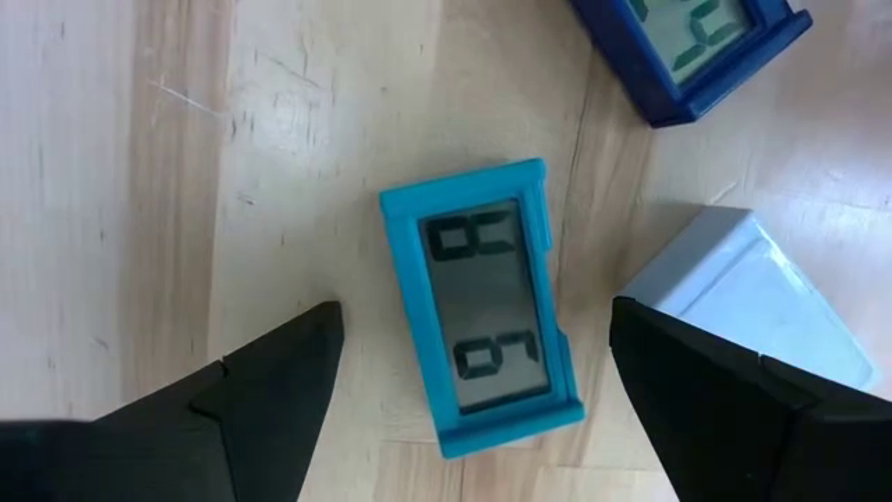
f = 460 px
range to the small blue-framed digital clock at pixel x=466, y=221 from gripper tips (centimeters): 3
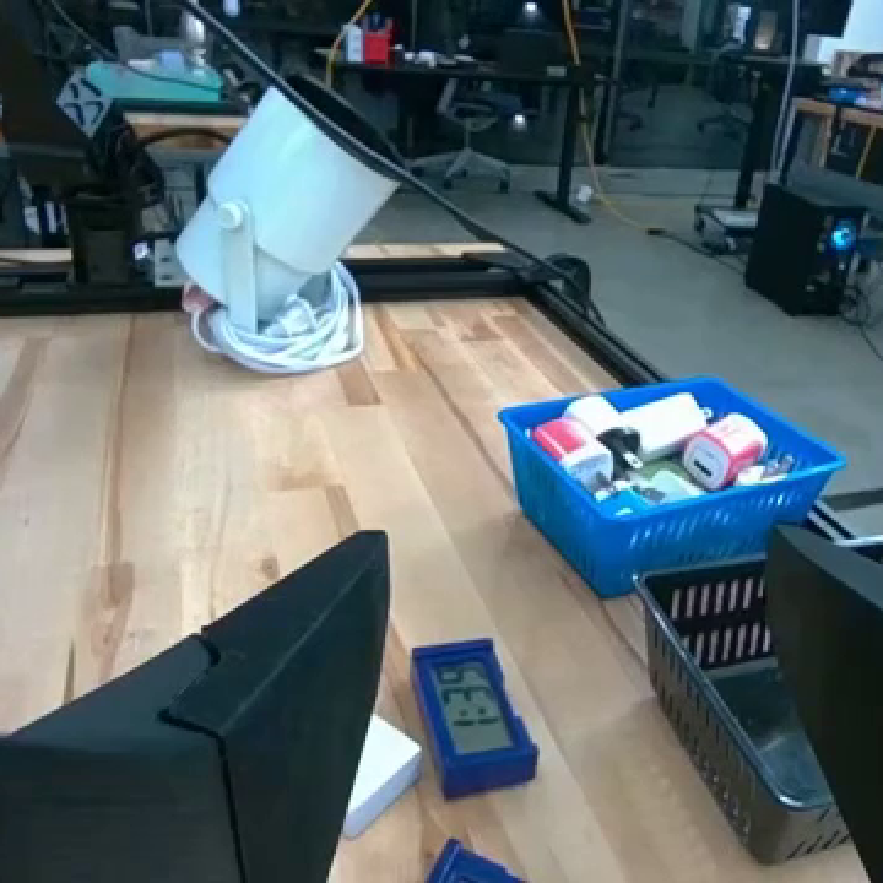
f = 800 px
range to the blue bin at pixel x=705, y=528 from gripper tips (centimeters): 28
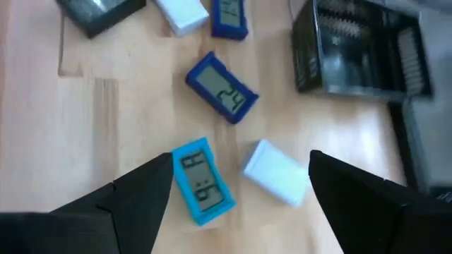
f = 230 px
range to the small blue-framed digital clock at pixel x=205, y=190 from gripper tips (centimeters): 9
